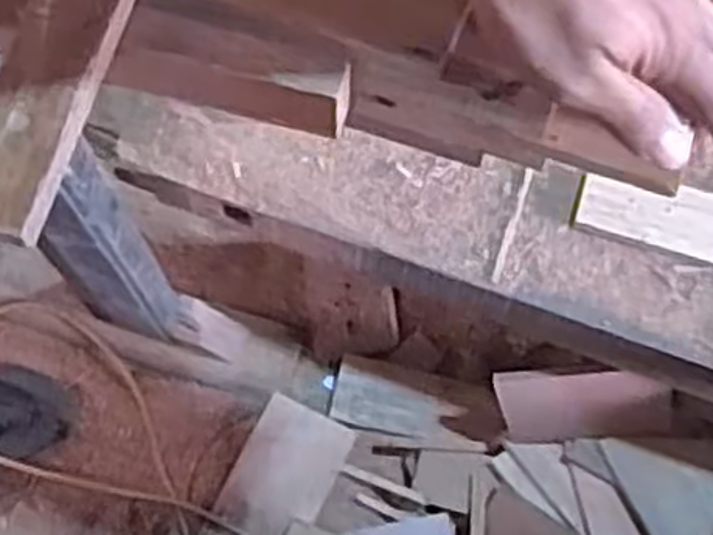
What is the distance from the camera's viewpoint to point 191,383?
1.28m

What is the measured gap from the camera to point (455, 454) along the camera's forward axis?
121.9cm

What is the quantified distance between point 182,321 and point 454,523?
0.39 metres

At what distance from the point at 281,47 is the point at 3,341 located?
92.4 centimetres

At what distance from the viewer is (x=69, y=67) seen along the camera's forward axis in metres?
0.46

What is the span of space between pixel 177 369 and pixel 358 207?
1.285 ft

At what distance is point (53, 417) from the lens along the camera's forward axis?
49.71 inches

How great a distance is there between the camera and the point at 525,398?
1.12 metres

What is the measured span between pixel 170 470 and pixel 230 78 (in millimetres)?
852

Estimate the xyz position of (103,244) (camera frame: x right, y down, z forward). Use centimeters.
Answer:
(-22.7, -1.9, 96.9)

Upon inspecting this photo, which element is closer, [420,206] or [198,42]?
[198,42]

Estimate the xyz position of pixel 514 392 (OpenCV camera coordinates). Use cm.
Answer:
(16.9, 13.4, 112.2)

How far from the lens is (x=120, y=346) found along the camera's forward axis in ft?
4.28

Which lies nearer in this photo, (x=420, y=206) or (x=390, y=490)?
(x=420, y=206)

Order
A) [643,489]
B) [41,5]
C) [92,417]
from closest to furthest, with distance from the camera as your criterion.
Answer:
1. [41,5]
2. [643,489]
3. [92,417]

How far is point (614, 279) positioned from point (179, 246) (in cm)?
59.2

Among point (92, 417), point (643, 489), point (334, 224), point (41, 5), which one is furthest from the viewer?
point (92, 417)

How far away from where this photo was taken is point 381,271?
3.309 feet

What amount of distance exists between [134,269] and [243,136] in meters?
0.17

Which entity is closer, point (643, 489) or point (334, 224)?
point (334, 224)

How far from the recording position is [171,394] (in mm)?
1278

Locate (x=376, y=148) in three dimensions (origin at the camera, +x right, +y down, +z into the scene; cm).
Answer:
(2.0, -11.2, 103.0)

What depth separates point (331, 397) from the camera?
49.88 inches
